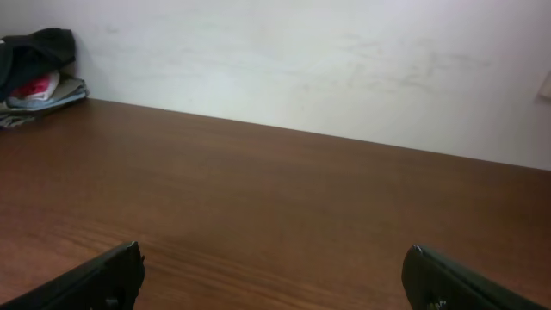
So how far away from us is the spot at pixel (78, 230) in this picture? Report lengths in cm. Just the number.
=> 33.0
The red garment at pixel (36, 86) is it farther from camera than the spot at pixel (232, 262)? True or false?
=> True
am i right that the spot at pixel (436, 217) is further from camera than the dark charcoal T-shirt at pixel (35, 47)
True or false?
=> False
I want to know how far the spot at pixel (30, 250) is from the camera. Report lengths in cm. Just the number.
=> 30.0
Tell me how far into the scene the white wall at pixel (345, 59) sits, measured from the camera. Report lengths in cm. Just the number.
=> 55.3
Report the depth difference of the spot at pixel (34, 140) with respect to the spot at pixel (107, 220). Report lengths in cm. Just the number.
=> 16.6
